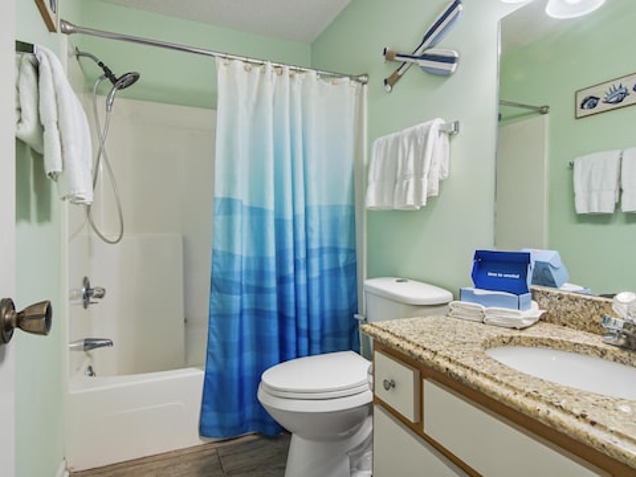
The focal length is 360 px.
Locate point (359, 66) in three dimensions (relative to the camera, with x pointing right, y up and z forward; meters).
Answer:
(0.23, 0.98, 2.05)

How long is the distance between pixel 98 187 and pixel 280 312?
1.34 metres

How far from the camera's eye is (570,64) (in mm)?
1060

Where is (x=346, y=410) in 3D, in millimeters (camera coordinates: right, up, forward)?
(97, -602, 1260)

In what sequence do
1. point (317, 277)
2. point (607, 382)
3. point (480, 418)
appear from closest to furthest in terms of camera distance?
point (480, 418) < point (607, 382) < point (317, 277)

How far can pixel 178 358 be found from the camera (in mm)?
2272

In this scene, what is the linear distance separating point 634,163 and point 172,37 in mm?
2397

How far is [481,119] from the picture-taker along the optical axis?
4.36 ft

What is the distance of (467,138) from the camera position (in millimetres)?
1395

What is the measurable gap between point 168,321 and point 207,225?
66cm

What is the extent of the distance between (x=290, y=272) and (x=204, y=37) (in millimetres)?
1674

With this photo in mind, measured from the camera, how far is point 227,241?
169cm

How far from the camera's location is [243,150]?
1.70 meters

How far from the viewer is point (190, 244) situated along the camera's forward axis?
7.80 feet

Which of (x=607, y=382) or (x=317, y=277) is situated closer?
(x=607, y=382)

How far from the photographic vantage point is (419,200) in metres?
1.49

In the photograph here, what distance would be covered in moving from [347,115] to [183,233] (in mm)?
1299

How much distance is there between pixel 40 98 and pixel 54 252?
2.37 feet

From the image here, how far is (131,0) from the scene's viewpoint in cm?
204

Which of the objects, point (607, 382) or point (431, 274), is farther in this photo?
point (431, 274)

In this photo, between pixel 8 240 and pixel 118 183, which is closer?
pixel 8 240

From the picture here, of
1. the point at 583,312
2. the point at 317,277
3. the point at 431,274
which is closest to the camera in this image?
the point at 583,312

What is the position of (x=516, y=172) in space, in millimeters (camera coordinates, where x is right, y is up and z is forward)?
(655, 218, 1214)
